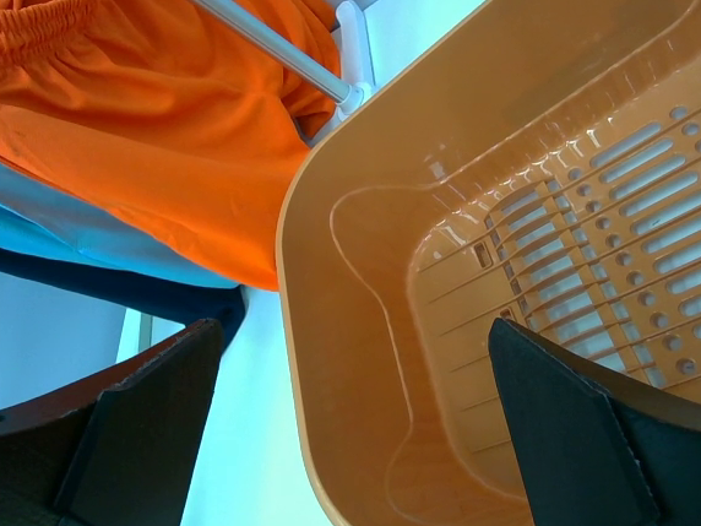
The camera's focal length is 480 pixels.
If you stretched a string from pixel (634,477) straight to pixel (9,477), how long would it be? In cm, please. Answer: The distance is about 8.8 cm.
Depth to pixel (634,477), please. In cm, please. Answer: Roughly 7.2 cm from the viewpoint.
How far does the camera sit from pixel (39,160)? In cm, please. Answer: Depth: 34.6 cm.
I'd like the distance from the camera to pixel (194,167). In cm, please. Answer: Estimated at 42.6 cm.
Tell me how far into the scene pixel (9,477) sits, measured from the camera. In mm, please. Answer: Its depth is about 61 mm.
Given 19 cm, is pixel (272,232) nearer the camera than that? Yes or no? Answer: no
